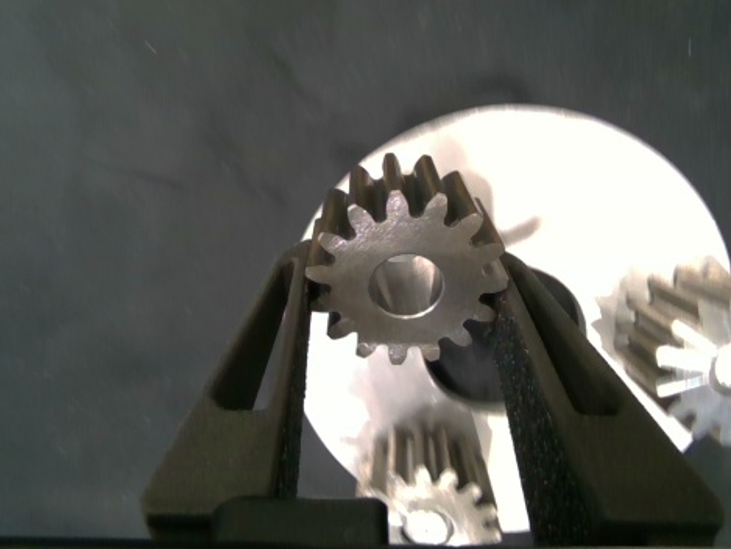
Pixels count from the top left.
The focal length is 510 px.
**I'd like to know which is nearer the camera: pixel <33, 523> or pixel <321, 523>.**
Pixel <321, 523>

**Could you estimate how far pixel <27, 365> is from the camera? A rough figure will do.**
182 millimetres

**At what distance from the camera does pixel <632, 400> appear? A rough figure will do.**
80 millimetres

**So which is further, pixel <211, 262> or pixel <421, 348>?**
Pixel <211, 262>

**Length of the straight line joining pixel <27, 365> and pixel <632, 400>? A rough figure will do.**
196 millimetres

**Need depth of pixel <630, 42> from the camera. A rough figure will do.**
149 millimetres

**Not the pixel distance, the real one: how far is pixel <33, 523> from pixel <630, 42>? A rough figure will do.**
272 millimetres

